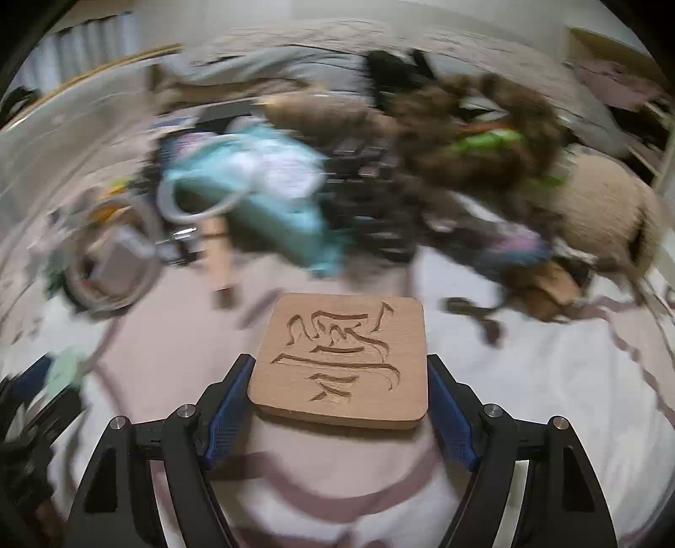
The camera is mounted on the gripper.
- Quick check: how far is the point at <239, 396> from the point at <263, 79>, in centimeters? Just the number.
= 84.8
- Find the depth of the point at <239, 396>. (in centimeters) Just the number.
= 8.9
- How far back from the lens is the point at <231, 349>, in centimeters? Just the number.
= 12.3
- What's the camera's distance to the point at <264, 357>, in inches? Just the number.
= 4.1
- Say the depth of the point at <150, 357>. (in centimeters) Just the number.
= 11.8
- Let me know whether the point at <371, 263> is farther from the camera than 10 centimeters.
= yes
